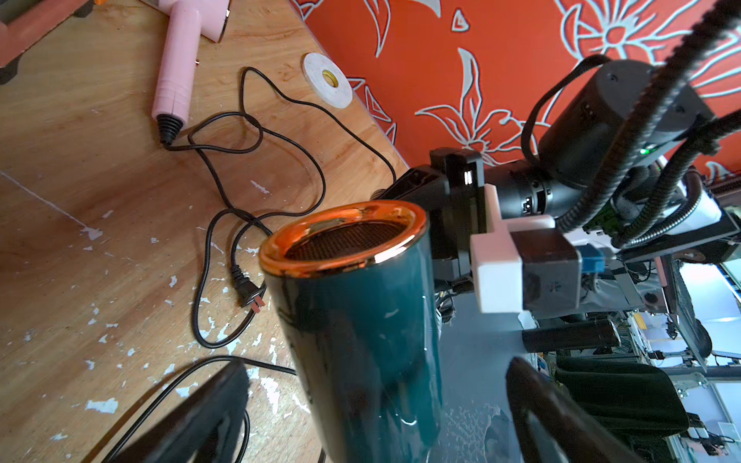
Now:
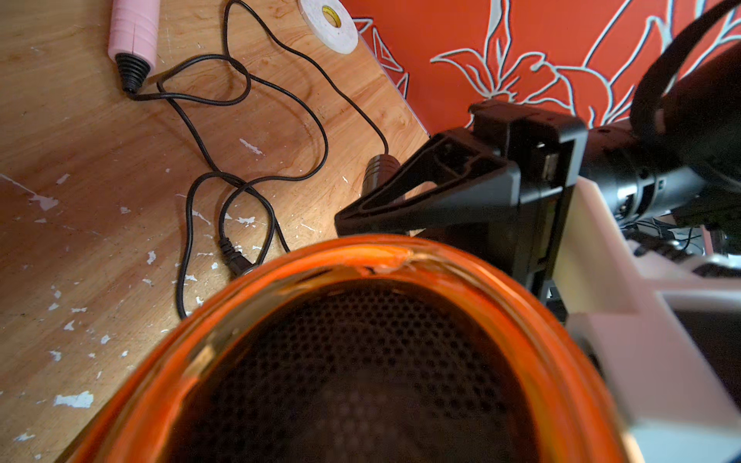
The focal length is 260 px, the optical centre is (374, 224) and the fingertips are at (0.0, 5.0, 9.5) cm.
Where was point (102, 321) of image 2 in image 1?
[130, 336]
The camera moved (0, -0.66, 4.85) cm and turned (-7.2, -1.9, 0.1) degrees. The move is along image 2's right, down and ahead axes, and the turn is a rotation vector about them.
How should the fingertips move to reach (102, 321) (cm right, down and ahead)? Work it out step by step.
Same point in image 1: (130, 336)
Lens distortion: small
Without the rotation = (130, 336) rotated by (7.2, 1.9, -0.1) degrees = (156, 297)
Shift in x = 156 - 102 = 54 px
Pixels from centre = 156 - 374 = -218 px
Depth = (focal length × move right - pixels from centre × move ahead) / shift = (260 × 0 - (-218) × 4.85) / 54 = (0 - (-1057.3)) / 54 = 1057.3 / 54 = 19.6 cm
Right of the camera ≈ -20.6 cm
Down from the camera ≈ 6.9 cm
Offset = (right, down, depth) - fingertips = (-20.6, 6.9, 19.6) - (0.0, 5.0, 9.5) = (-20.6, 1.9, 10.1) cm
Between the fingers? no
